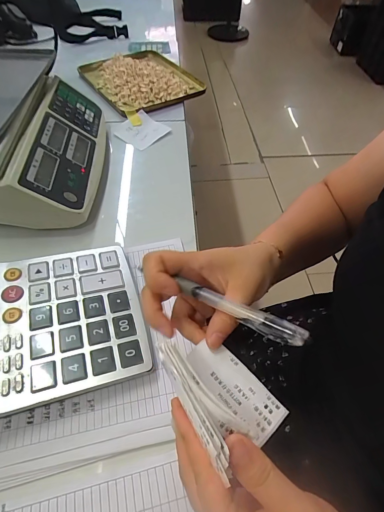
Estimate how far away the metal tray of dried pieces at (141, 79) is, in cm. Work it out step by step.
Endpoints: (78, 67), (205, 90)
Actual size ≈ 28.8 cm
Size in pixels = √((205 − 78)² + (90 − 67)²) = 129 px
Focal length ≈ 310 px
Distance from the camera = focal length × actual size / size in pixels = 310 × 28.8 / 129 = 69.2 cm
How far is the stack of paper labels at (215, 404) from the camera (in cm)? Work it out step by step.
Endpoints: (157, 345), (230, 483)
Actual size ≈ 9.6 cm
Size in pixels = √((230 − 157)² + (483 − 345)²) = 156 px
Distance from the camera = focal length × actual size / size in pixels = 310 × 9.6 / 156 = 19.1 cm
